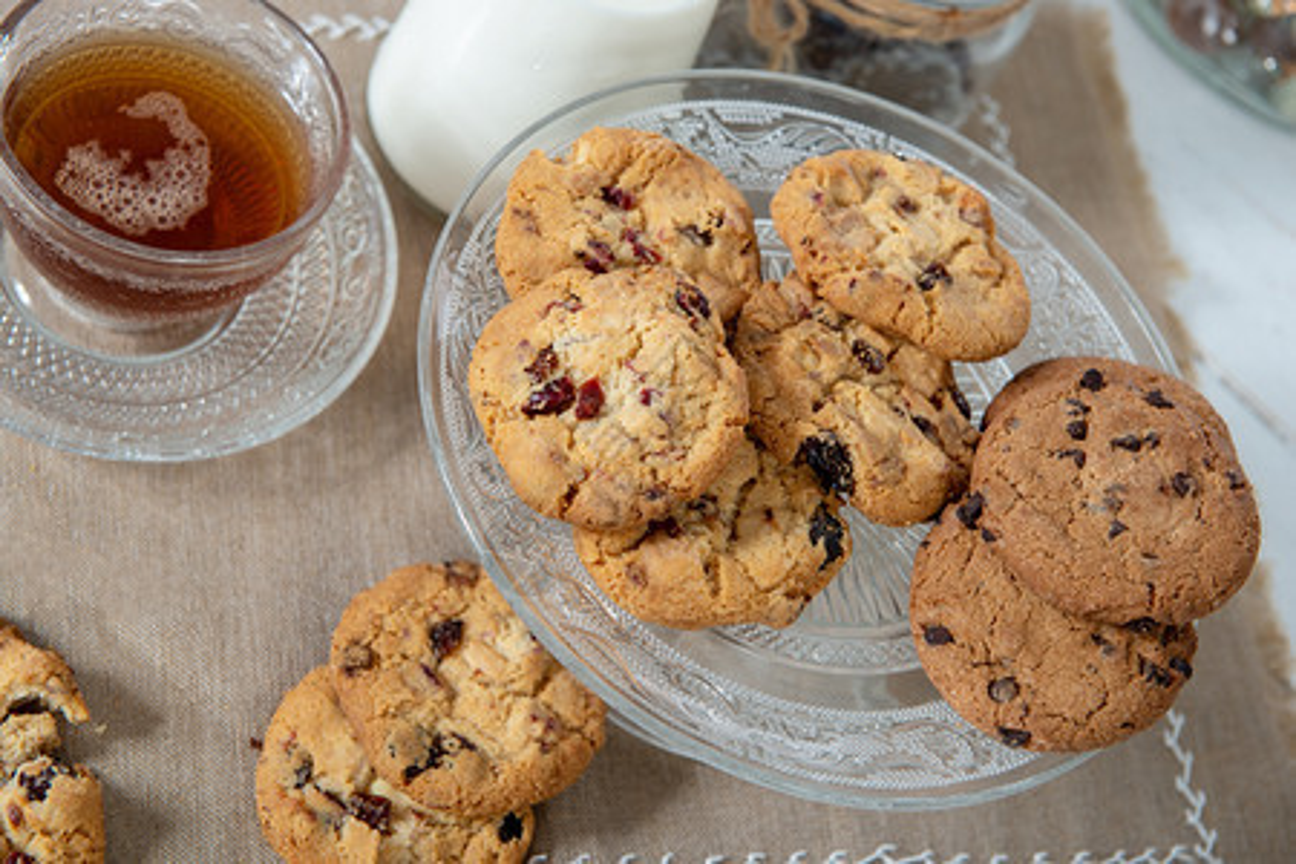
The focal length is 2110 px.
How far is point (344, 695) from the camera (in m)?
0.589
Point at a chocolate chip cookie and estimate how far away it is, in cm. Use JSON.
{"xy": [1032, 649], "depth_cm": 56.4}
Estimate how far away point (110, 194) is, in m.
0.598
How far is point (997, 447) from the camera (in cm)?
57.4
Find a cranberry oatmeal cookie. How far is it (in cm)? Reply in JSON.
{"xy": [609, 396], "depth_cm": 55.6}
